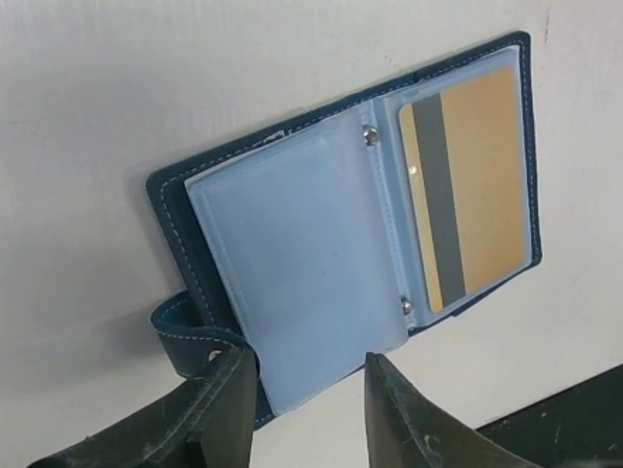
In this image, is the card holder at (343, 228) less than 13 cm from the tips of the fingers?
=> yes
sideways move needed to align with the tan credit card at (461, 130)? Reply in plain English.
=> The left-right offset of the tan credit card at (461, 130) with respect to the end effector is 5.4 cm to the right.
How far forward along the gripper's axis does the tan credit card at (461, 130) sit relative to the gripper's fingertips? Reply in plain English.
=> The along-axis distance from the fingertips to the tan credit card at (461, 130) works out to 9.7 cm.
